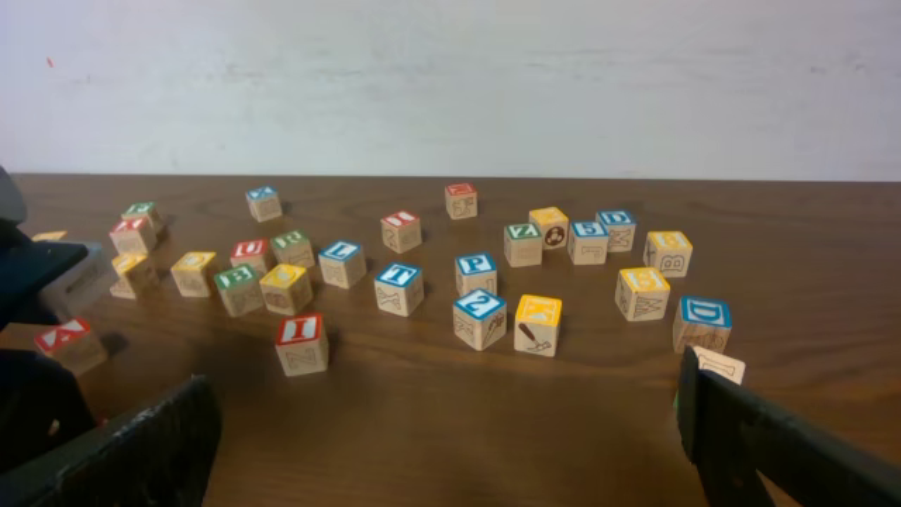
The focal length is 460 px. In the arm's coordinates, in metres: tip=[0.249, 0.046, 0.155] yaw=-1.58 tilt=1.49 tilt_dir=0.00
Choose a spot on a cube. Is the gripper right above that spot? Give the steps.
Cube: pixel (480, 309)
Where the gripper would land: below the image
Gap right in the image ≈ 0.014 m
Gap up in the image ≈ 0.204 m
Image right, in the arm's axes = (cos(yaw), sin(yaw)) = (cos(-1.58), sin(-1.58)) = (-0.009, -1.000)
Image up, in the arm's axes = (-sin(yaw), cos(yaw)) = (1.000, -0.009)
Move = gap right × image right + gap up × image up = 0.014 × (-0.009, -1.000) + 0.204 × (1.000, -0.009) = (0.204, -0.016) m
Target = tip + move = (0.249, 0.046) + (0.204, -0.016) = (0.453, 0.030) m
Distance to move = √(0.204² + (-0.016)²) = 0.205 m
Lined up (within 0.02 m)? 0.205 ≥ 0.02, so no
